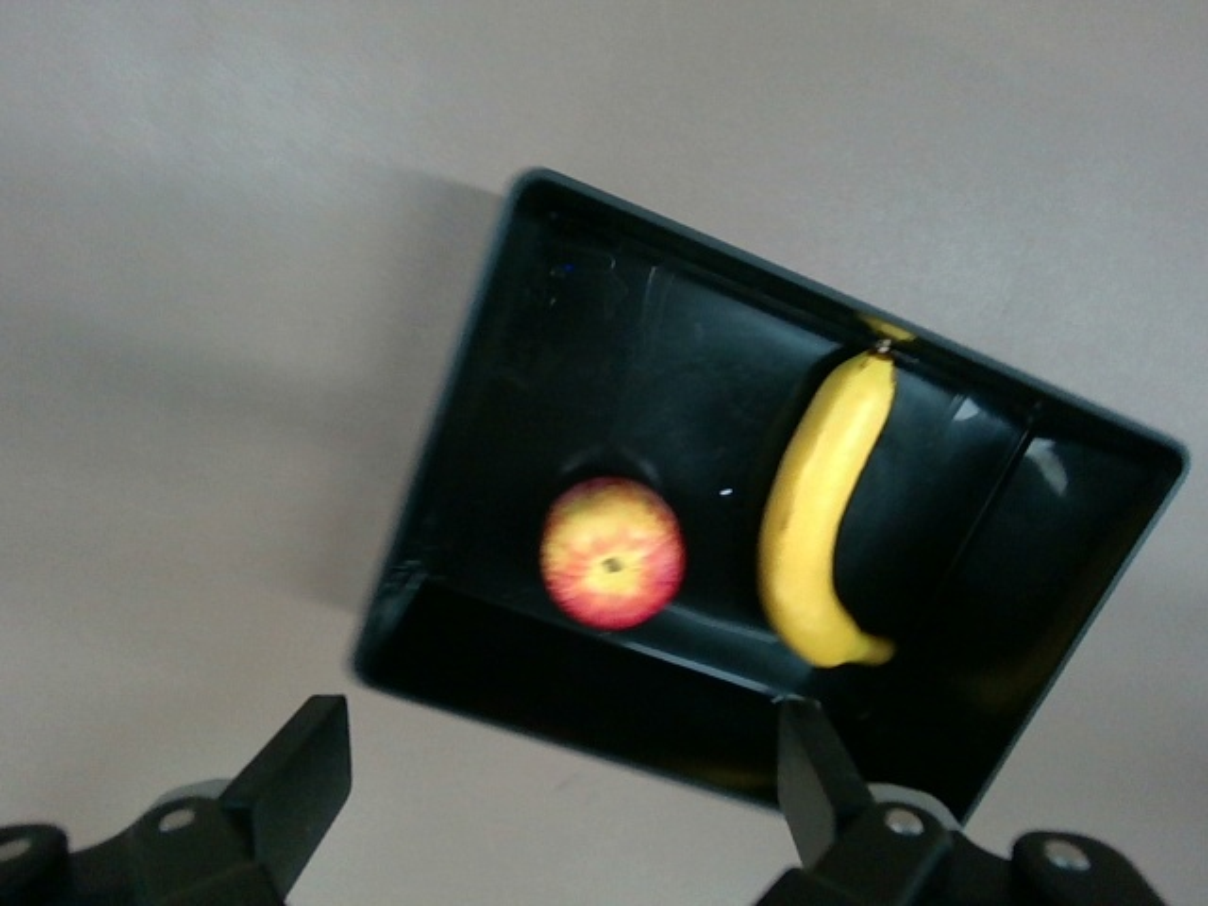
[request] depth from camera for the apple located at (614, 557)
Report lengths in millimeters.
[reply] approximately 360 millimeters
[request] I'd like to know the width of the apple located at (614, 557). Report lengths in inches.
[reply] approximately 2.8 inches
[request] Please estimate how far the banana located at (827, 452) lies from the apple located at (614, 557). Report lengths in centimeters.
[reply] approximately 12.4 centimeters
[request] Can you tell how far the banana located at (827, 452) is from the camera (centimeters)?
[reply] approximately 37.9 centimeters
